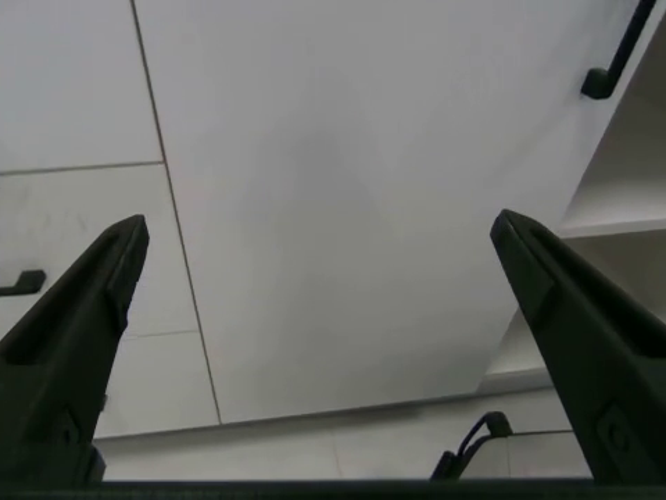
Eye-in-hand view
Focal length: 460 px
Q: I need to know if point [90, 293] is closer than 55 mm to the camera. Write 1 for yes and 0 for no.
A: 0
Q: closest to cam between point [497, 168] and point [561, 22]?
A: point [561, 22]
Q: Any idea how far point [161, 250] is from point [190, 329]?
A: 122 mm
